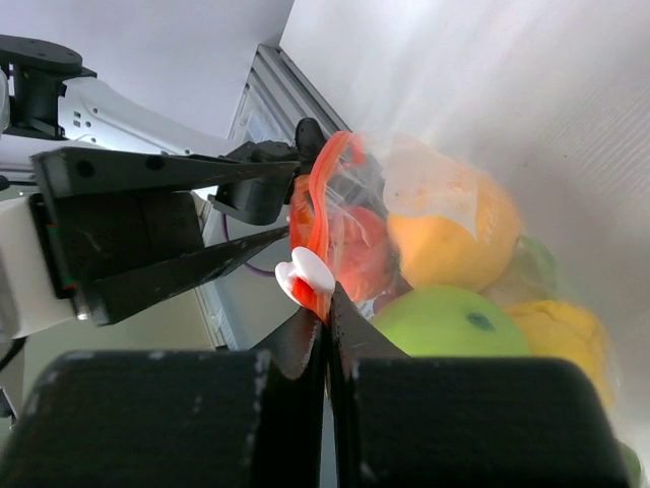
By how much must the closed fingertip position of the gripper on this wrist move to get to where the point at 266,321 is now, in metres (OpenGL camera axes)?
(-0.109, -0.114, -0.546)

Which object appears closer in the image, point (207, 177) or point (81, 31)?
point (207, 177)

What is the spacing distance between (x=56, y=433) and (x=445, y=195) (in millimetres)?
228

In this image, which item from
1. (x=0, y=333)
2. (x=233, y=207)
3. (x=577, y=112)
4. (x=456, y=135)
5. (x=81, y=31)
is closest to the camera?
(x=0, y=333)

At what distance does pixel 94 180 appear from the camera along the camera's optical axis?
7.30 inches

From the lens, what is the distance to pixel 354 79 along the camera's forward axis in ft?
1.604

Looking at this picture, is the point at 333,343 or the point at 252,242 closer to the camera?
the point at 333,343

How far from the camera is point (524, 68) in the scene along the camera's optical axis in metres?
0.322

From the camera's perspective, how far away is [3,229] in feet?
0.564

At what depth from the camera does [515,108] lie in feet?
1.082

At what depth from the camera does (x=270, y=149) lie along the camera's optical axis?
446 millimetres

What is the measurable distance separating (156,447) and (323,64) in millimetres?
574

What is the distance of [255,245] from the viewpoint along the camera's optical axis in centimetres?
23.1

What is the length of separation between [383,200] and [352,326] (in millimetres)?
142

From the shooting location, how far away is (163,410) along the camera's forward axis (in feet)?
0.105

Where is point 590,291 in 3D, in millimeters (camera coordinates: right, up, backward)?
(192, -33, -290)

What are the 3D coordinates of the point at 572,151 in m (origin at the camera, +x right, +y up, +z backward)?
(0.183, 0.071, -0.296)

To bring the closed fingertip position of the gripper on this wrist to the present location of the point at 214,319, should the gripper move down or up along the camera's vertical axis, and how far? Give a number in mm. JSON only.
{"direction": "down", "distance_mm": 146}

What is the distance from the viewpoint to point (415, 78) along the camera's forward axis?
1.357 ft

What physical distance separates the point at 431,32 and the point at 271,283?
0.443m

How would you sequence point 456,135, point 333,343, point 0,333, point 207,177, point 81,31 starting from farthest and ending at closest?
point 81,31, point 456,135, point 207,177, point 0,333, point 333,343

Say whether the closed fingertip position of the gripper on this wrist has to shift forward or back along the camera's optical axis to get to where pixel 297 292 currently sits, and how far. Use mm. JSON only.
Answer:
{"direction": "back", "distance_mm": 29}

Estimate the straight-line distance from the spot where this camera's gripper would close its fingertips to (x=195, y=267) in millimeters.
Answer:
95

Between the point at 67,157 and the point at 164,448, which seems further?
the point at 67,157

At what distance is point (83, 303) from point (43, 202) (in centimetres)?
5.0

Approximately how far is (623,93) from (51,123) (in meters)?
0.531

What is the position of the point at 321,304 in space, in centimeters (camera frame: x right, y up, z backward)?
(-0.2, -1.7, -12.0)
